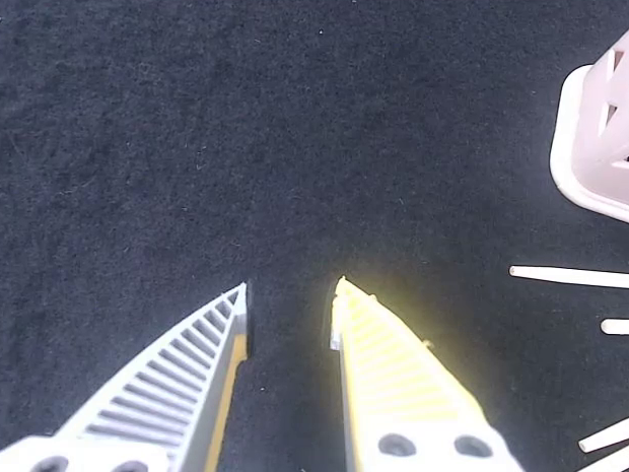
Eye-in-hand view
the spot at (418, 43) range from camera: 20.8 centimetres.
line length the spot at (418, 43) to the spot at (578, 285): 12.2 centimetres.
the spot at (28, 341) camera depth: 15.6 centimetres.
